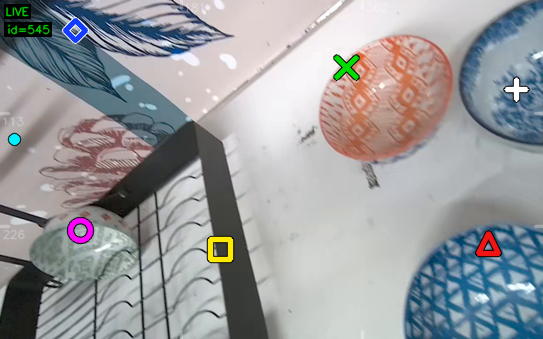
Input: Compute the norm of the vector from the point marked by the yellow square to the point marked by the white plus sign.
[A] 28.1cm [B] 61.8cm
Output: [A]
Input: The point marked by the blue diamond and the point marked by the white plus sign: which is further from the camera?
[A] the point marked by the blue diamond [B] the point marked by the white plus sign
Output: [A]
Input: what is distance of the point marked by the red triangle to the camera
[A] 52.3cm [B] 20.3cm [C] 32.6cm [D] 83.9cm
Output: [B]
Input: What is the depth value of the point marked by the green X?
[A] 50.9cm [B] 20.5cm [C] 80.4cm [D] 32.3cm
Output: [D]
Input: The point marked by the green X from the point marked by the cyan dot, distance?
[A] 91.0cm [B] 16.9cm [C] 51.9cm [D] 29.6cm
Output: [C]
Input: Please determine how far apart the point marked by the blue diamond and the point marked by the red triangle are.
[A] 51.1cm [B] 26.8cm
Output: [A]
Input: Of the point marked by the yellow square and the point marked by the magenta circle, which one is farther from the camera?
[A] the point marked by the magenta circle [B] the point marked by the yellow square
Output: [A]
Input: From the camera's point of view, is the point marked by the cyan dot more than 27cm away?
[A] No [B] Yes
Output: [B]
